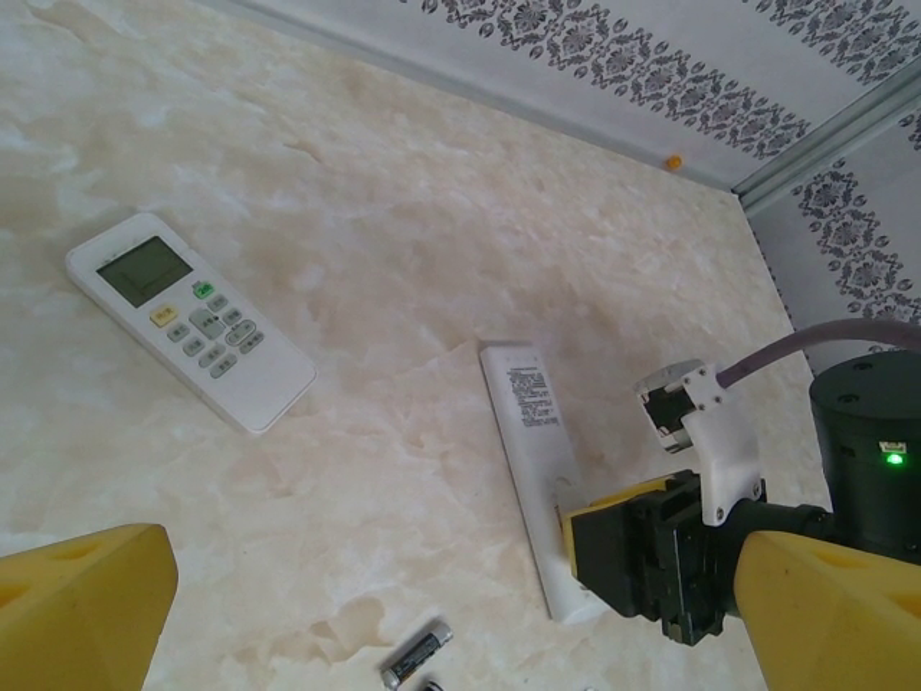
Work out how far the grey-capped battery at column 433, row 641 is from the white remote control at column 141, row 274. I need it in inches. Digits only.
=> 9.6
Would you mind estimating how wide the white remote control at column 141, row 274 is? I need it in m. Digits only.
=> 0.055
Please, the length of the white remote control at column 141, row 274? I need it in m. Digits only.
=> 0.131
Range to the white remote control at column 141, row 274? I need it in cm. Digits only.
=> 29.0
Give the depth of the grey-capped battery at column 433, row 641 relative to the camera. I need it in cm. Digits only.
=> 29.6
